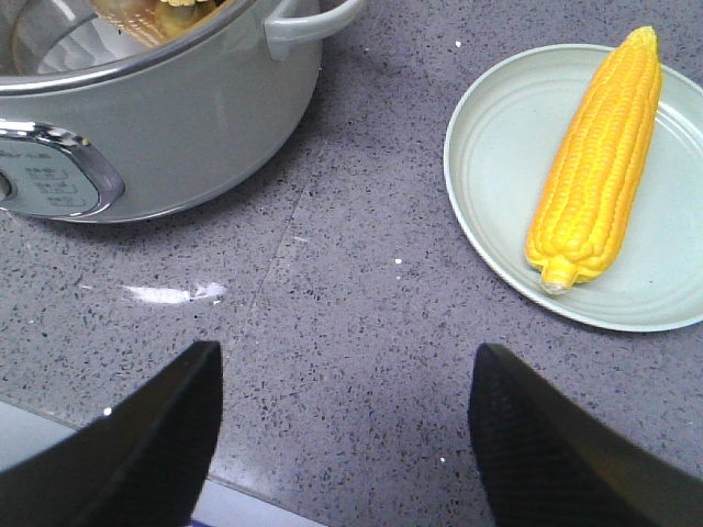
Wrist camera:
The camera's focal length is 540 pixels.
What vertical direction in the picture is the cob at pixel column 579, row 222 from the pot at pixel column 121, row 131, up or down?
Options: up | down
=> down
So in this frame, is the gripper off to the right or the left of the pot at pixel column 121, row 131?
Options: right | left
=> right
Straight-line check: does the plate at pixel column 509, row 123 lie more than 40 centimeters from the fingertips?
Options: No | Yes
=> No
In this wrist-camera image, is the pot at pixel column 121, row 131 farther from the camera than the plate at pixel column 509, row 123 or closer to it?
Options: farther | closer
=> closer
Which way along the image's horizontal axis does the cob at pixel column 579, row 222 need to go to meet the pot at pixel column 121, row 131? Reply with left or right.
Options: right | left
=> left
